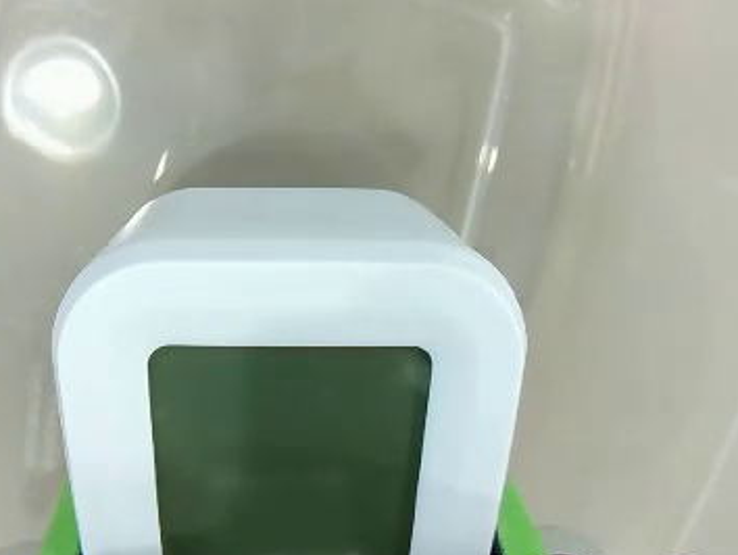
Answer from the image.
When you look at this photo, can you tell me which of the two, the spot at pixel (197, 113) or the spot at pixel (480, 426), is positioned farther away from the camera that took it?
Answer:
The spot at pixel (197, 113)
